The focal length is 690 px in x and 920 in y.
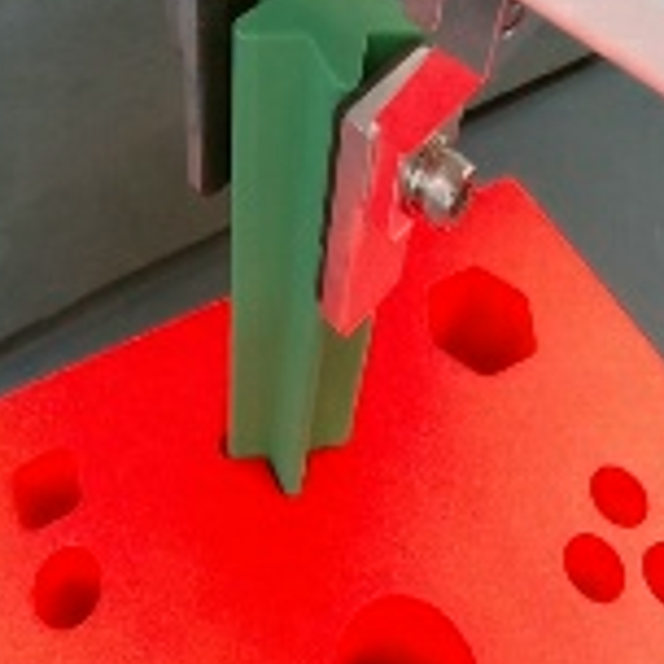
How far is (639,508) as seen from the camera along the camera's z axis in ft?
0.66

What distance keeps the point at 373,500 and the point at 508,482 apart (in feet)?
0.12

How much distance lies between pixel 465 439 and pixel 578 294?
0.203 feet

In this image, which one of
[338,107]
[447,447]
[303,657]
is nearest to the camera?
[338,107]

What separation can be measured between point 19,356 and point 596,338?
216mm

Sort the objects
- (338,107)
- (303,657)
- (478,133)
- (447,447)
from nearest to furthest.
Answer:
(338,107) → (303,657) → (447,447) → (478,133)

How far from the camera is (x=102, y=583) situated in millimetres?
173

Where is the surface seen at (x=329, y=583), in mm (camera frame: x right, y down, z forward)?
(-1, 49, 178)

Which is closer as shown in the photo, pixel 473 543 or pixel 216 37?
pixel 216 37

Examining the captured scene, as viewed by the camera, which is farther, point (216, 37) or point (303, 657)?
point (303, 657)

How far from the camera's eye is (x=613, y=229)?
33.0cm

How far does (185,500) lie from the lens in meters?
0.19

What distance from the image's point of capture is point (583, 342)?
8.86 inches

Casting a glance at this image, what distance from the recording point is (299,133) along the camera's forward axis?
12.7 centimetres

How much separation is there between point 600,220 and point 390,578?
8.08 inches

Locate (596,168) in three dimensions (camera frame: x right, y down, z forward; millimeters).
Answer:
(127, -59, 352)

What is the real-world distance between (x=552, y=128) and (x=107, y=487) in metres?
0.27

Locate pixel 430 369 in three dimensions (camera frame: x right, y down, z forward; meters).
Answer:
(0.030, 0.009, 0.216)

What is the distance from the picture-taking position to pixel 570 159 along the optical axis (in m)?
0.35

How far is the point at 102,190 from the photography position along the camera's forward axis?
281mm

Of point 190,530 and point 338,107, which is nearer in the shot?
point 338,107

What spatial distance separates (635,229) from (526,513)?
177 mm

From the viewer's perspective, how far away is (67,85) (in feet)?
0.89
